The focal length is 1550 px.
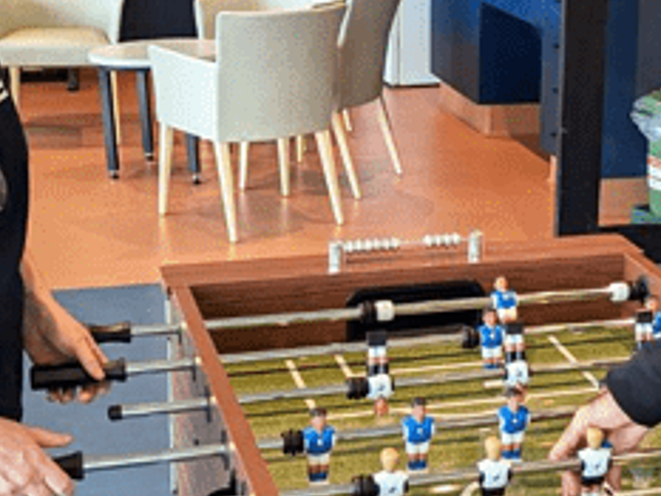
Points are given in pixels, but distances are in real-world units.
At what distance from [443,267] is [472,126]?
5.32 m

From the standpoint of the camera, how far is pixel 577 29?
520cm

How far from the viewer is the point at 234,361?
7.56 feet

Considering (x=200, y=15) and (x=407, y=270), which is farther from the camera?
(x=200, y=15)

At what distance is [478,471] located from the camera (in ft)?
5.99

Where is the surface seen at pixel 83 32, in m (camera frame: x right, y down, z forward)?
(-1.14, -1.01, 7.46)

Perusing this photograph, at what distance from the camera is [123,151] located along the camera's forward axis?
7344mm

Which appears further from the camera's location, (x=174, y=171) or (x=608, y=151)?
(x=174, y=171)

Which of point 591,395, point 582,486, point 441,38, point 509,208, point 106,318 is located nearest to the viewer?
point 582,486

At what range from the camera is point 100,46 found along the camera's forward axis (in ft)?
23.1

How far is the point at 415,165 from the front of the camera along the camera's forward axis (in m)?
7.02

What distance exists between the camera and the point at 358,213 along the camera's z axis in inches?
244

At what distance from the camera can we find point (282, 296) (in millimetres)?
2539

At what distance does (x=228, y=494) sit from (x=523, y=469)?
0.37m

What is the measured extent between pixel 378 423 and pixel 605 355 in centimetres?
45

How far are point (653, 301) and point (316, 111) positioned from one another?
143 inches

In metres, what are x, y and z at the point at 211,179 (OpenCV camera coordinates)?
(-0.51, -0.29, 6.79)

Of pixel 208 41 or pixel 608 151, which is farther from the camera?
pixel 208 41

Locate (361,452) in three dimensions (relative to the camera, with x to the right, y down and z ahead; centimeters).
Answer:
(4, 27, 206)

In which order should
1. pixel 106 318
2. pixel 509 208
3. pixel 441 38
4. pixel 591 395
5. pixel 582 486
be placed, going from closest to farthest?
pixel 582 486 → pixel 591 395 → pixel 106 318 → pixel 509 208 → pixel 441 38

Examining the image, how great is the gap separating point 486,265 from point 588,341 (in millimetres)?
241

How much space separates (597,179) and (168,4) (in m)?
4.61

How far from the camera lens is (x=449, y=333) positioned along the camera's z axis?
96.9 inches
